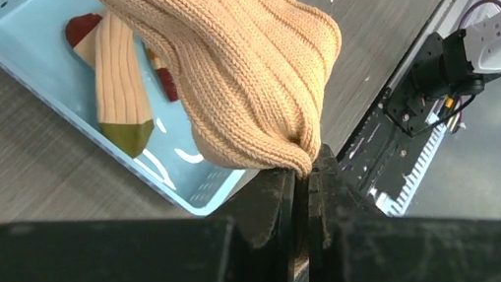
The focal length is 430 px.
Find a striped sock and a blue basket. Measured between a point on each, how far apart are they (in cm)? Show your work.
Striped sock: at (99, 36), depth ≈ 42.6 cm
Blue basket: at (10, 12), depth ≈ 43.4 cm
Difference across the image ≈ 10.1 cm
Depth difference = 43.4 − 42.6 = 0.8 cm
Distance = √(difference across the image² + depth difference²) = √(10.1² + 0.8²) = 10.1 cm
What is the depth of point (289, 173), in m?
0.109
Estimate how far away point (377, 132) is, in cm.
63.3
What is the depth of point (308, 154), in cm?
12.1
